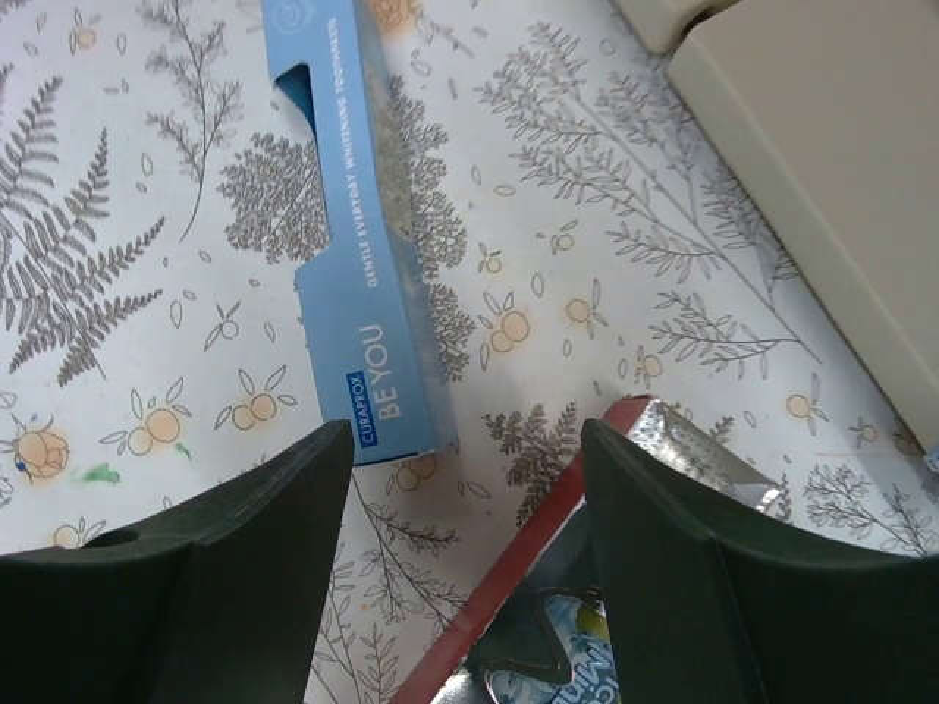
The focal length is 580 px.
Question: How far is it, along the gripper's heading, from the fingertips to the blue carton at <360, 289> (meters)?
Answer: 0.045

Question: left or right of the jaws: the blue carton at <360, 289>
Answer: left

